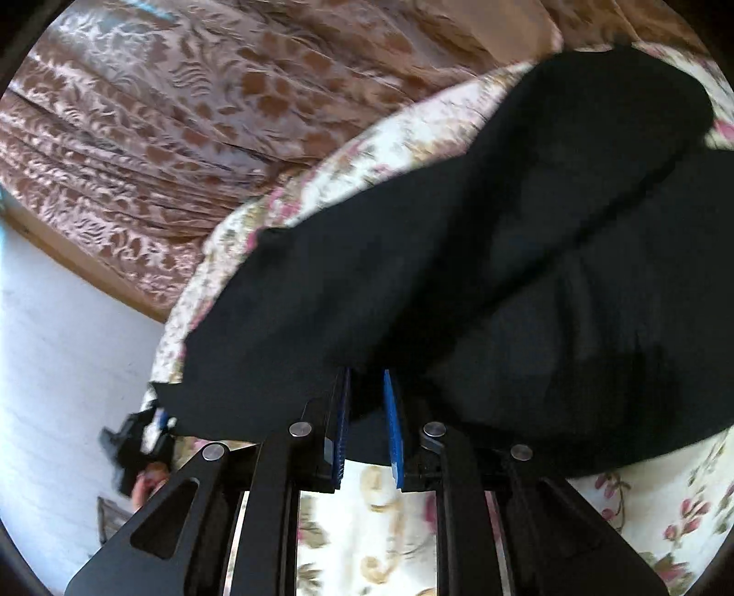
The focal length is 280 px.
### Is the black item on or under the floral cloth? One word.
On

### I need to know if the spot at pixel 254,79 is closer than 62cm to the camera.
yes

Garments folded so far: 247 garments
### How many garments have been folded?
247 garments have been folded so far.

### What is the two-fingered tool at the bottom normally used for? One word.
Gripping

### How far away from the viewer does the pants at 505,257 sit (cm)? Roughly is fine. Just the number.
13

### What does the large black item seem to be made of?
It seems to be made of fabric.

